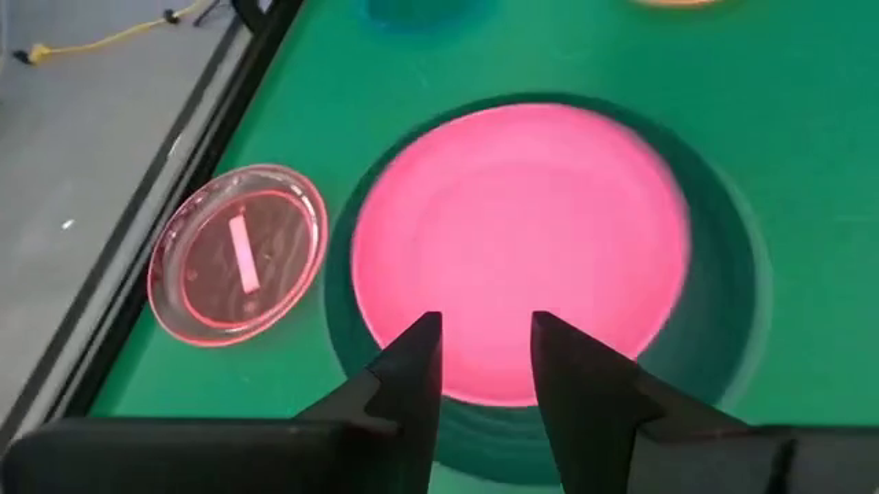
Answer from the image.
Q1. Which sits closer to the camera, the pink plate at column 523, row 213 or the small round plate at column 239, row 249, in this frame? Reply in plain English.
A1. When the pink plate at column 523, row 213 and the small round plate at column 239, row 249 are compared by distance to the camera, the closer is the pink plate.

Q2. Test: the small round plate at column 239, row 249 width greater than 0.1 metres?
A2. yes

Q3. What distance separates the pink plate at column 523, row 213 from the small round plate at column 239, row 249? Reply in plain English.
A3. The estimated distance from the small round plate at column 239, row 249 to the pink plate at column 523, row 213 is 234 millimetres.

